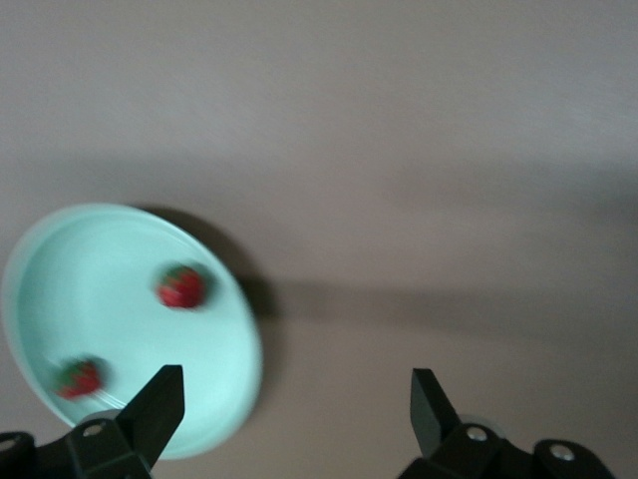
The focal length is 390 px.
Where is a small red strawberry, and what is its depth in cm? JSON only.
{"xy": [182, 284], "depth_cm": 26.1}
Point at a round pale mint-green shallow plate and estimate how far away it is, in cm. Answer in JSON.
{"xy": [83, 271], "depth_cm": 29.8}
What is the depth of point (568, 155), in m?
0.23
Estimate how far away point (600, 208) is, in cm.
23.3
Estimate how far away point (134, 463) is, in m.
0.08
